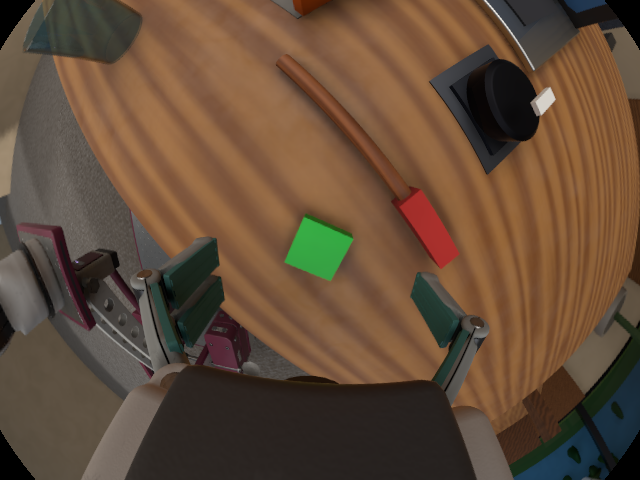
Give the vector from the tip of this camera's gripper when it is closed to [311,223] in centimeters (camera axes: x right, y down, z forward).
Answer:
(-0.5, -3.7, 4.8)

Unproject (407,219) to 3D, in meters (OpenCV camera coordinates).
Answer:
(0.069, -0.016, 0.167)

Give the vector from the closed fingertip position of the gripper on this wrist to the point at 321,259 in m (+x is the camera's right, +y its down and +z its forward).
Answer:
(0.003, -0.007, 0.059)

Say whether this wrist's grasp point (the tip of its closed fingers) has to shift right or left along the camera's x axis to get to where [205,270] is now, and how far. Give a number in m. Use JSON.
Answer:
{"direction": "left", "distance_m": 0.061}

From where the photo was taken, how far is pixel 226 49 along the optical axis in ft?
0.448

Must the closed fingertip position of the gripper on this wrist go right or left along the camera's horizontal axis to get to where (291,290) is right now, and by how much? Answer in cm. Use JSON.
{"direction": "left", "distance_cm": 2.7}

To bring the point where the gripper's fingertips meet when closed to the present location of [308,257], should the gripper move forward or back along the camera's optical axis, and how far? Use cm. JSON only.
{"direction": "forward", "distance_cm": 5.9}

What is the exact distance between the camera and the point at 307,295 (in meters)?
0.220

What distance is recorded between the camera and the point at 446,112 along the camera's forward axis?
0.154m

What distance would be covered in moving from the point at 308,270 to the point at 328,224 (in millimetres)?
43

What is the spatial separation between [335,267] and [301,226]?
0.152 ft

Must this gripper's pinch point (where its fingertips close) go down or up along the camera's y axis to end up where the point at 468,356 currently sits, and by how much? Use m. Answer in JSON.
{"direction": "down", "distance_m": 0.022}

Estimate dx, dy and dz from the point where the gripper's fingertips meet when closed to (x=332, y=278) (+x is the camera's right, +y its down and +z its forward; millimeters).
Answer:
(14, 13, 81)

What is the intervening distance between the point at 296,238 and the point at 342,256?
0.041 meters

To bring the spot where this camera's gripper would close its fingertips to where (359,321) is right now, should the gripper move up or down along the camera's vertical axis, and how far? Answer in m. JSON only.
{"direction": "down", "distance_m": 0.065}

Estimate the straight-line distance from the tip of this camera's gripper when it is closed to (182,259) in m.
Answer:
0.075

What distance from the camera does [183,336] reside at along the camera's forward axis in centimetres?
9.0

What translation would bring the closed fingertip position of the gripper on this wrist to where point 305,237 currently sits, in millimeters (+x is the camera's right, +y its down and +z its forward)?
(-10, -25, 52)

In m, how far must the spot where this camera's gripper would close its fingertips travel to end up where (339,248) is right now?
0.060

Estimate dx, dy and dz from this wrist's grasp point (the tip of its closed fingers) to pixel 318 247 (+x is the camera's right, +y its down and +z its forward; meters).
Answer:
(0.001, -0.017, 0.055)
